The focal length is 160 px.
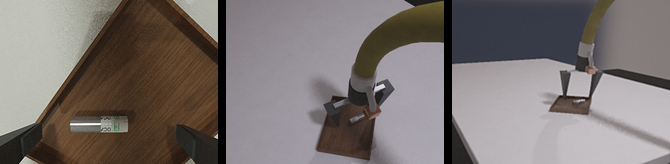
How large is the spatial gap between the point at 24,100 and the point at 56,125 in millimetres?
37

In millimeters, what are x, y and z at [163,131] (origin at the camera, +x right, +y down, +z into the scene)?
(54, 48, 156)

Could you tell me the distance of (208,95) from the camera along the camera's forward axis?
0.477 ft

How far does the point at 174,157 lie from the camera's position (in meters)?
0.163

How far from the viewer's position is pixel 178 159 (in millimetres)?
157

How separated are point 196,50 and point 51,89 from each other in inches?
5.13

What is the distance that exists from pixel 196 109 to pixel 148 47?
0.076 meters

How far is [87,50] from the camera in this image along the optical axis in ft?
0.391

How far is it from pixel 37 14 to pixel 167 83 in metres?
0.122

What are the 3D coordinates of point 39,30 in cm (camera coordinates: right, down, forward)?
(-5.6, -4.1, 13.0)

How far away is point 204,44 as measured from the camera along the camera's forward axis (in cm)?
13.0

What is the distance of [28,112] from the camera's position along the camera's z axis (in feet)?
0.498

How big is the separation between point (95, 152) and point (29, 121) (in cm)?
7.1

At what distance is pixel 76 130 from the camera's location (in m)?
0.138

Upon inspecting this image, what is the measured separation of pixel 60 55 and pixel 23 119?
7.3 centimetres

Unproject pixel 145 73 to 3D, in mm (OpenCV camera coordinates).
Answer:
(32, -7, 138)

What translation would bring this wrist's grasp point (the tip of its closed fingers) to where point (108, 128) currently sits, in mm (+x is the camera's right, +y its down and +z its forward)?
(-1, 1, 11)

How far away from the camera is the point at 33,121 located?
0.508ft

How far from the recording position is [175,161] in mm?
160
